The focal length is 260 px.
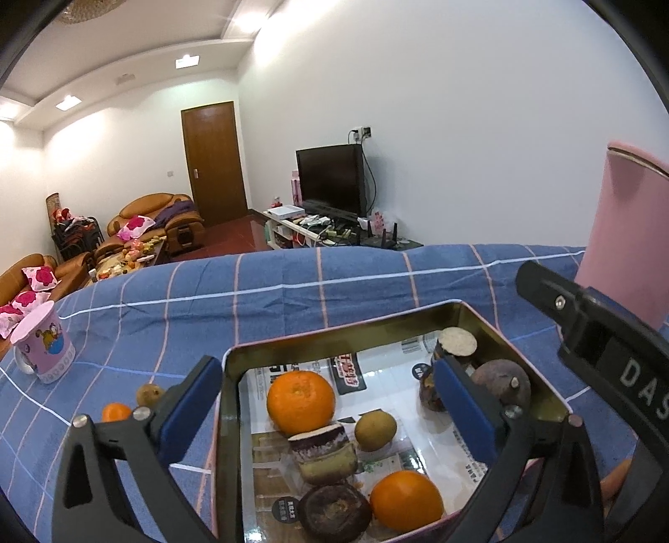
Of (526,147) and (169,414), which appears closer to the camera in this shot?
(169,414)

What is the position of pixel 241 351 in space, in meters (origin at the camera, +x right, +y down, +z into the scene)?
(-0.064, 0.049, 0.179)

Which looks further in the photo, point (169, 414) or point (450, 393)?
point (450, 393)

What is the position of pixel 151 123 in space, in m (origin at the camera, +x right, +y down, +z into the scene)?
(-2.724, -2.519, 2.656)

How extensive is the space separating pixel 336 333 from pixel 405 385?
0.07 meters

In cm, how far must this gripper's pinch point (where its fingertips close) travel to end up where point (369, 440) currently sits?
6.5

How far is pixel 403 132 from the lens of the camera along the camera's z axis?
114.0 centimetres

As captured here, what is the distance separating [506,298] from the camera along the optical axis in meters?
0.23

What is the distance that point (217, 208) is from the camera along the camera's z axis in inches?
150.42

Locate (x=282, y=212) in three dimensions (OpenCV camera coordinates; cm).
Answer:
(-36.4, -60.6, 203.4)

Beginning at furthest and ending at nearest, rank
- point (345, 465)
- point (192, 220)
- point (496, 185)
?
1. point (192, 220)
2. point (496, 185)
3. point (345, 465)

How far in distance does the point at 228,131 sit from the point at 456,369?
4509 mm

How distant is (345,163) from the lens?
1.42m

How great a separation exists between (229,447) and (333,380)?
0.320ft

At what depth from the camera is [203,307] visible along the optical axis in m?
0.25

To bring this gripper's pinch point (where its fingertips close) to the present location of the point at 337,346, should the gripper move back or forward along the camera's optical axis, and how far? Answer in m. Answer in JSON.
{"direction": "forward", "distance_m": 0.069}

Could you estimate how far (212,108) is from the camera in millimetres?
3095

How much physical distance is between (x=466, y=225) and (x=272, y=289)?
3.581 ft

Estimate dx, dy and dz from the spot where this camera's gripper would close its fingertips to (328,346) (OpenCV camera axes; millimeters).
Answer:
(2, 12, 67)

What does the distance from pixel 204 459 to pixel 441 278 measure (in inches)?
10.31

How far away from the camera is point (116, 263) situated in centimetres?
148.0

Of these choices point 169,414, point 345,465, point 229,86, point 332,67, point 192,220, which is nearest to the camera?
point 169,414

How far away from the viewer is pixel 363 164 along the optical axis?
145.9 cm

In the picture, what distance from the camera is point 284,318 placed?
0.785 ft

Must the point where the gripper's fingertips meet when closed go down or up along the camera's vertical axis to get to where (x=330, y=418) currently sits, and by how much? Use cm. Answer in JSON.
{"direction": "down", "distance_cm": 5.2}

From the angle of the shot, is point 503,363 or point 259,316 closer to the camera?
point 503,363

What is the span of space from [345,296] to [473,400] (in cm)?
17.7
